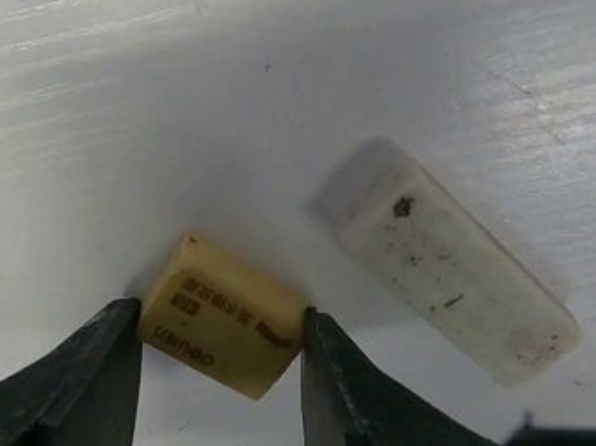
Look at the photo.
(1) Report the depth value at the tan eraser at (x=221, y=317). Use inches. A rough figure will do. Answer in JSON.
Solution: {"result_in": 5}
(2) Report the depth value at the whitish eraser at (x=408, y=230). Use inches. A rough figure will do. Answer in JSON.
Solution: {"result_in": 5}
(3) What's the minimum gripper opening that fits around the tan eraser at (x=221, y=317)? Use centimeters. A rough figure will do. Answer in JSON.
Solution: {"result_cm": 3}
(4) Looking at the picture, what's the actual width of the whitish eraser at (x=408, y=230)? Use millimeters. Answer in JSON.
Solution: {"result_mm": 20}
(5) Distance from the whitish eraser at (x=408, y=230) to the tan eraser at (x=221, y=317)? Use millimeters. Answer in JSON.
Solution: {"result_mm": 40}
